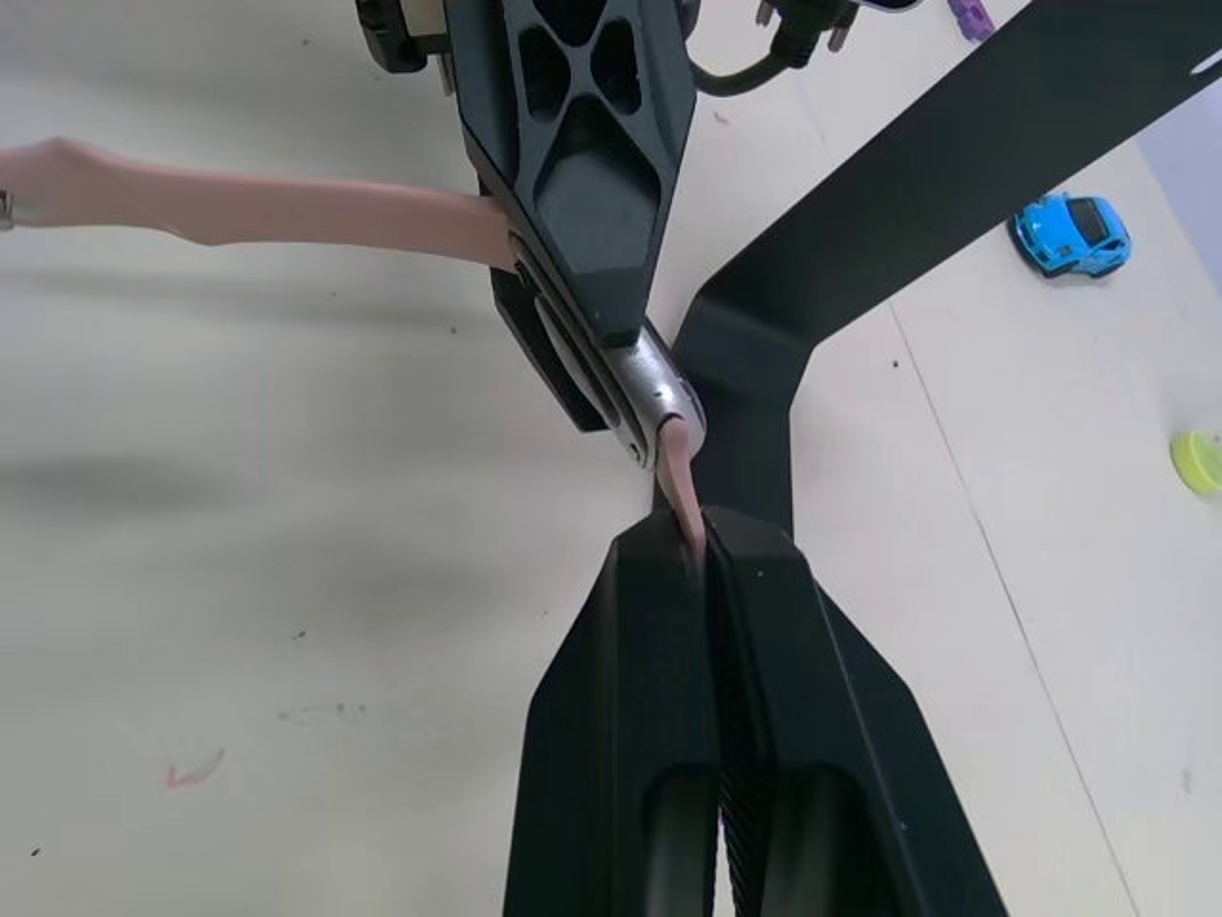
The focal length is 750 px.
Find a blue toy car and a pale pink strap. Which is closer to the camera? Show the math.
Blue toy car: pixel (1062, 234), depth ≈ 41.8 cm
Pale pink strap: pixel (62, 182), depth ≈ 9.2 cm
Comparison: 9.2 < 41.8
Closer: pale pink strap
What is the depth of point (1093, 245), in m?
0.426
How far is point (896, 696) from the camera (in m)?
0.066
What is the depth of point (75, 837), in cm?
14.4
